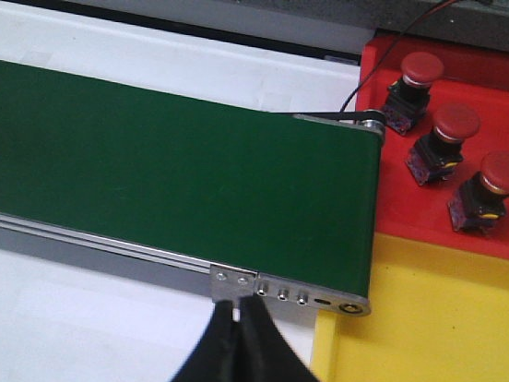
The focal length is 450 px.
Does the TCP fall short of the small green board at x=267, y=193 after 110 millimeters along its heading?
yes
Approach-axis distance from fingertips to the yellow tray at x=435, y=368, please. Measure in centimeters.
Approximately 18.7 centimeters.
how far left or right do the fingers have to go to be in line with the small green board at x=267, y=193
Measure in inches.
Roughly 0.8 inches right.
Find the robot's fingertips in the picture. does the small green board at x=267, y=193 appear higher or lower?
In the picture, the small green board at x=267, y=193 appears higher than the robot's fingertips.
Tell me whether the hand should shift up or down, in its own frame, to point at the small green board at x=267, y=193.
You'd move down.
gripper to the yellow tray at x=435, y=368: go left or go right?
Hmm, right.
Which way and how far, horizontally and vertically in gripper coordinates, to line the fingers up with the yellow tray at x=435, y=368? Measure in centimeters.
It's 14.8 centimeters right and 16.3 centimeters down in the gripper's frame.
